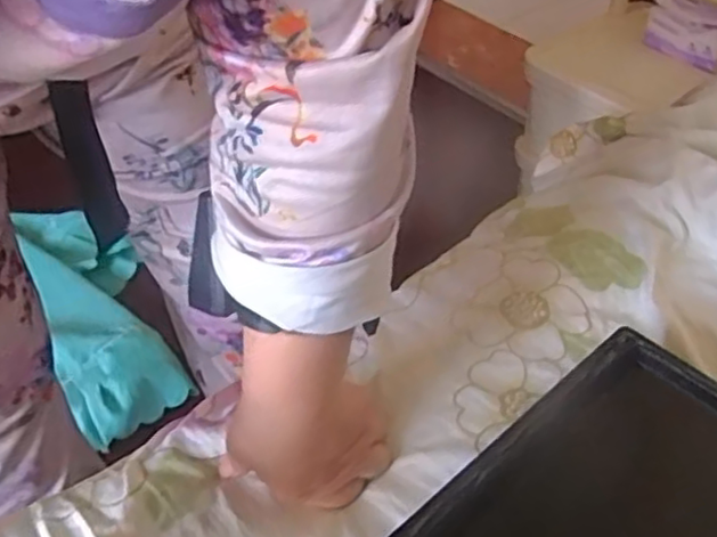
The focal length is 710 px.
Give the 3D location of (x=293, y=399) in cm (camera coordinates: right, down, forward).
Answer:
(-3.2, 6.8, 39.6)

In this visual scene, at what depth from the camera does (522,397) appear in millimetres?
503

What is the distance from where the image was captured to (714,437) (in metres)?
0.430

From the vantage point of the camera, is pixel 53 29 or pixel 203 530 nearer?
pixel 53 29

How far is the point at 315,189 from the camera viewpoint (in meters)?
0.313

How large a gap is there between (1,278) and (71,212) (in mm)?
684

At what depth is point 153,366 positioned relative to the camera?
1.103m

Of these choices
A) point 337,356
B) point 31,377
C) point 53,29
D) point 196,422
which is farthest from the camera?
point 31,377

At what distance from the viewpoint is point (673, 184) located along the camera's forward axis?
2.022 feet

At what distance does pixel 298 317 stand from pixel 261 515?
0.558 ft

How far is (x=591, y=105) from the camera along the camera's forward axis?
98.4 cm

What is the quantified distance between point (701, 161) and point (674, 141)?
44mm

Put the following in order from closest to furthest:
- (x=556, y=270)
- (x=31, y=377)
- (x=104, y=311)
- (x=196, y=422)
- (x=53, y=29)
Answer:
(x=53, y=29) → (x=196, y=422) → (x=556, y=270) → (x=31, y=377) → (x=104, y=311)

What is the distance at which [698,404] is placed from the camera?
0.438m

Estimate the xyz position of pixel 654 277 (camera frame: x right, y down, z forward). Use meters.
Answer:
(0.249, 0.008, 0.575)

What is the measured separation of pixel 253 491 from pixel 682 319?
1.131ft

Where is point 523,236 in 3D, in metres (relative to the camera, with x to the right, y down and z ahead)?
(0.152, -0.029, 0.638)

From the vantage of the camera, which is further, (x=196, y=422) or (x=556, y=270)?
(x=556, y=270)

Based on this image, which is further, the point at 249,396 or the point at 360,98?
the point at 249,396

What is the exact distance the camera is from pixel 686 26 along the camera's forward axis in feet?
3.316

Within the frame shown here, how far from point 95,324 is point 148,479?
718 mm

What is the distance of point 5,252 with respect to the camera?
65.0 cm

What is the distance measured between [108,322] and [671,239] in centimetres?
86.2
